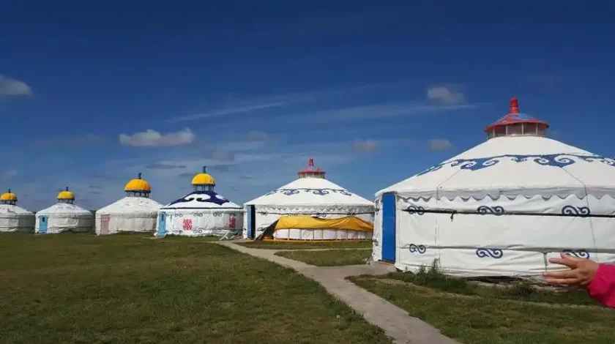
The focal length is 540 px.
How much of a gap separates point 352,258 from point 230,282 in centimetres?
457

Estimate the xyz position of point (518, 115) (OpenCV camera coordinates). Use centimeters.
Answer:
(461, -124, 1171)

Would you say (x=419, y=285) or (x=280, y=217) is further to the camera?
(x=280, y=217)

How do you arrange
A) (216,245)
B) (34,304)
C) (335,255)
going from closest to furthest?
(34,304), (335,255), (216,245)

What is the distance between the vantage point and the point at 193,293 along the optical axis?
846 centimetres

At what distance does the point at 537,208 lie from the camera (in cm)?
875

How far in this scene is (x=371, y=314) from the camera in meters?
6.63

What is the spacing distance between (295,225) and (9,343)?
51.8ft

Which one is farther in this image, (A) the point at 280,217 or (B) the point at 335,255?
(A) the point at 280,217

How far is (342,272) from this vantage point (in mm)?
10602

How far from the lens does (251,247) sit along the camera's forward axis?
18.7 m

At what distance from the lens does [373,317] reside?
646cm

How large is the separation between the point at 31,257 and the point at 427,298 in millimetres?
13317

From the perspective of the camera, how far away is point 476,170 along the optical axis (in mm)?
9984

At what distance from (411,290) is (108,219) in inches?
1133

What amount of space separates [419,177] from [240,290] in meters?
4.39

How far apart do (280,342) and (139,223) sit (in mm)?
30113

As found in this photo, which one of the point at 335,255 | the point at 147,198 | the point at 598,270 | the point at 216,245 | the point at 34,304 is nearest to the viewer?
the point at 598,270

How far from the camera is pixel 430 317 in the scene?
20.9 ft

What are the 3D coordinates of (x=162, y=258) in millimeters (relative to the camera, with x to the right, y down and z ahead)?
(-4019, 2411, 14914)

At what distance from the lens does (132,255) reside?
16.3 metres

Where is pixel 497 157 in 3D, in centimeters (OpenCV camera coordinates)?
(364, -27, 1029)

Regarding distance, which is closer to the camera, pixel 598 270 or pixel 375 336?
pixel 598 270
